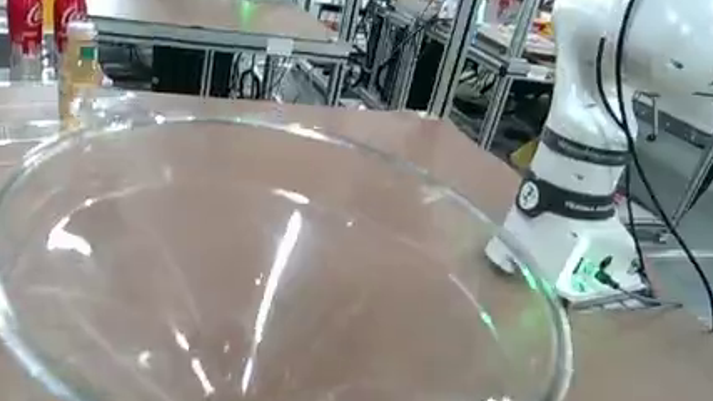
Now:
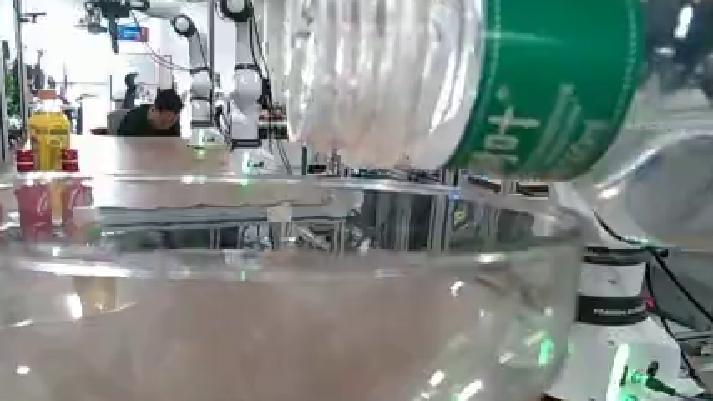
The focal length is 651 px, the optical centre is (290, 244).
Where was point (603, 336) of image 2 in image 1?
[568, 228]
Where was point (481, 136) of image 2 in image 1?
moved
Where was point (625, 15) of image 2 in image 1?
moved
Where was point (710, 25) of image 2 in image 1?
moved
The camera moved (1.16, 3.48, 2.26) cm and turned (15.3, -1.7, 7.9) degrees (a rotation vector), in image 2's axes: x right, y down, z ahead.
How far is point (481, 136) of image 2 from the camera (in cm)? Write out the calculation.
Match in image 1: it moved, so can't triangulate
Estimated depth: about 15.3 cm
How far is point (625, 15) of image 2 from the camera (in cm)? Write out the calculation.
Match in image 1: it moved, so can't triangulate
Estimated depth: about 14.9 cm
